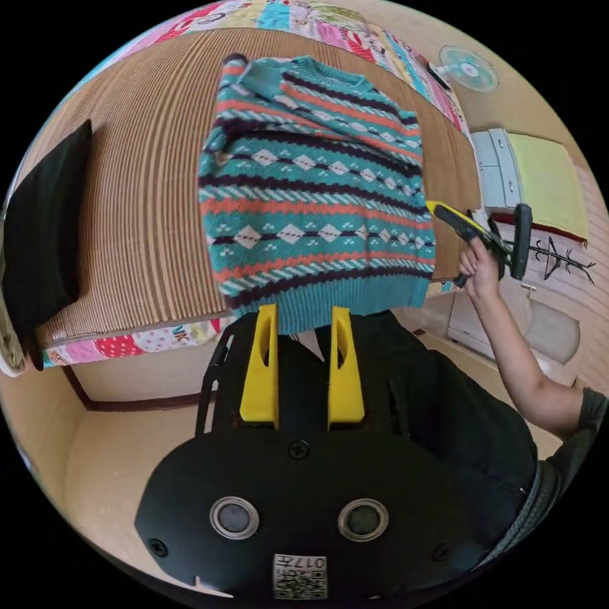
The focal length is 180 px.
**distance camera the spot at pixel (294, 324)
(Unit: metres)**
0.329 m

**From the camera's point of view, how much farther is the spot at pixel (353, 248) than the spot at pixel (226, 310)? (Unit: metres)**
0.062 m

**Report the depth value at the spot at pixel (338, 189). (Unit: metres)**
0.302 m

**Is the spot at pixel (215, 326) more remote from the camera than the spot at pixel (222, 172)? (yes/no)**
yes

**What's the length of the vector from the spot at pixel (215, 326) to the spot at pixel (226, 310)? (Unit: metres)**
0.040 m

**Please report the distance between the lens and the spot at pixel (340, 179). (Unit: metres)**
0.299 m

